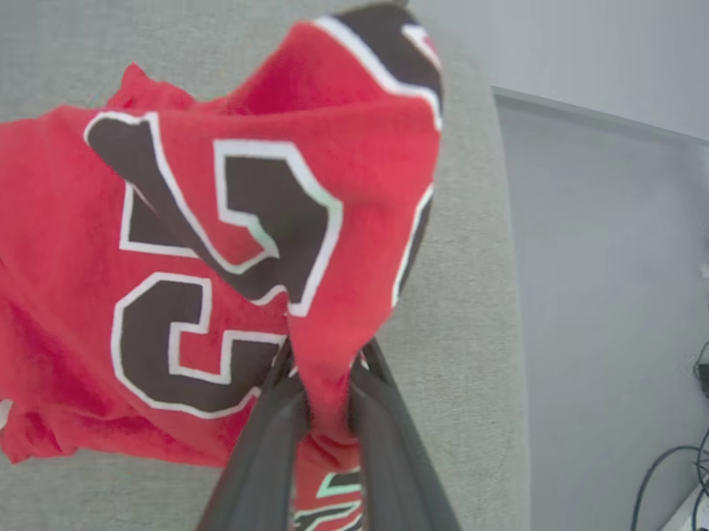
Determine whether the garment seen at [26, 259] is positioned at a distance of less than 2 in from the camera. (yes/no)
no
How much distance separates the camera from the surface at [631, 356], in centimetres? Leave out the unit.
81.6
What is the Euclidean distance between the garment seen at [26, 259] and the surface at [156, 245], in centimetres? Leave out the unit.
4.6
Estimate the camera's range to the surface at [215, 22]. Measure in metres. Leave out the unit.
0.259
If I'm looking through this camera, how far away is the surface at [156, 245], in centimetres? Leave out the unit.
11.5
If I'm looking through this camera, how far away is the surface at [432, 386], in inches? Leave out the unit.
9.3
